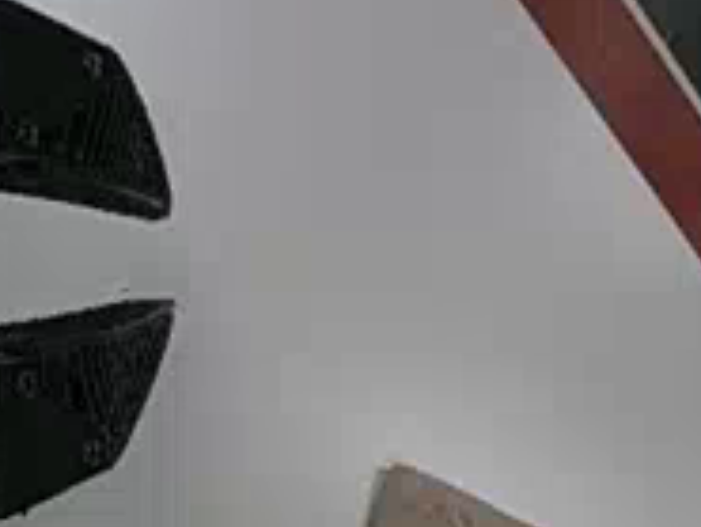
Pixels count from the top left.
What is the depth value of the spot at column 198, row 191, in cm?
About 30.3 centimetres
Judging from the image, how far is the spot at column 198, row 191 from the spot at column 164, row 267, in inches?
About 1.4 inches
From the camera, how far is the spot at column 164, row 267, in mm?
About 283 millimetres
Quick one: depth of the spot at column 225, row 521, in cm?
About 26.4 centimetres
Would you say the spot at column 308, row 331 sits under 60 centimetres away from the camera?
Yes
